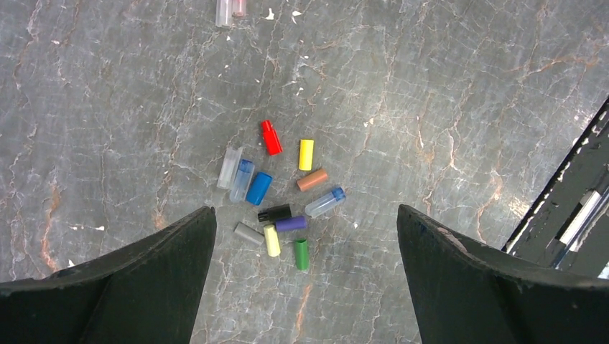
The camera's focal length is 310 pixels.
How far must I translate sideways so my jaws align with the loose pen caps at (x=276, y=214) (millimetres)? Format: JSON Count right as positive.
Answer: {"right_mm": -31}
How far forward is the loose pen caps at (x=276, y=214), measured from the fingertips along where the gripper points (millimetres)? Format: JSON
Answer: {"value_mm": 84}
